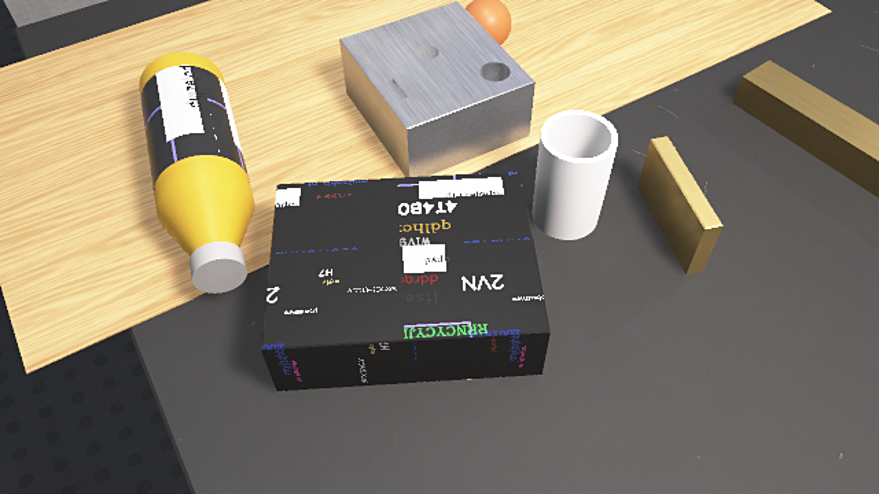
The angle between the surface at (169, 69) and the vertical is 84°.
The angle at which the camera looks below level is 52°.
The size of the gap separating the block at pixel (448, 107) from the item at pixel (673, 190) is 84 millimetres.
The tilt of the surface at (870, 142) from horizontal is 0°.
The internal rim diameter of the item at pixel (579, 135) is 37 millimetres.
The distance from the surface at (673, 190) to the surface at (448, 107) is 148 millimetres.
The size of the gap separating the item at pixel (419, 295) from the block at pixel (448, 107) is 37 millimetres.
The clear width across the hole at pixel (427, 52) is 16 millimetres.
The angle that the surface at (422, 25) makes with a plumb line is 90°.
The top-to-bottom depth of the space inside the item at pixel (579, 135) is 67 millimetres.
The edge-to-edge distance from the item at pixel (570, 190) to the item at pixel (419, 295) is 10 millimetres.
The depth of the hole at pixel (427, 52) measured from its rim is 6 millimetres.
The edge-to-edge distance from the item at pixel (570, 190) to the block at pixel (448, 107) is 51 millimetres.
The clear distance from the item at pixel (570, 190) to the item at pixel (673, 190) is 33 millimetres.
